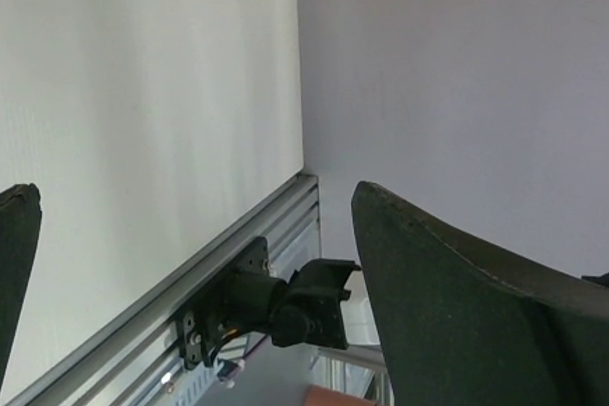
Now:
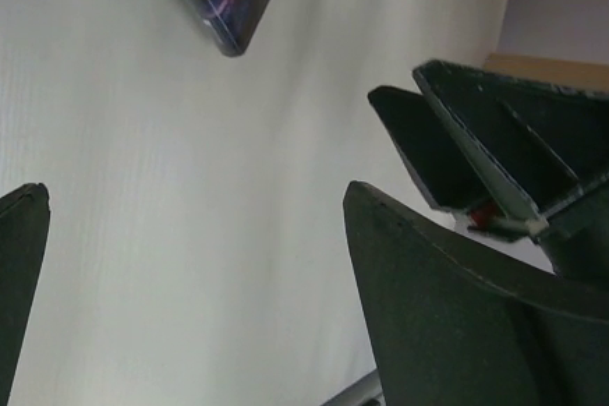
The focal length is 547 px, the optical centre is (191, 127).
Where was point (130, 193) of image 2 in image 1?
out of view
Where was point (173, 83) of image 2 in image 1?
out of view
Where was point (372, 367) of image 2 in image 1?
[249, 207]
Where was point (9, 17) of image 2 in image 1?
out of view
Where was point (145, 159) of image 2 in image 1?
out of view
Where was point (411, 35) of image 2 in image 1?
out of view
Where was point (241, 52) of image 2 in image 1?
out of view
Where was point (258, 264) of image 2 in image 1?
[64, 115]
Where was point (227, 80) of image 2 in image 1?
out of view
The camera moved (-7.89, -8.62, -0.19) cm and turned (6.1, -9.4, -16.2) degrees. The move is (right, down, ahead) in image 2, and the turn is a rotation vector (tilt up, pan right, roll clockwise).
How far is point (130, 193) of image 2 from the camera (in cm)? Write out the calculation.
Match in image 1: out of view, so can't triangulate
Depth ≈ 30.4 cm
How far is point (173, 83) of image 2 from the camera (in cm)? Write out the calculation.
Match in image 1: out of view, so can't triangulate
Depth ≈ 31.1 cm
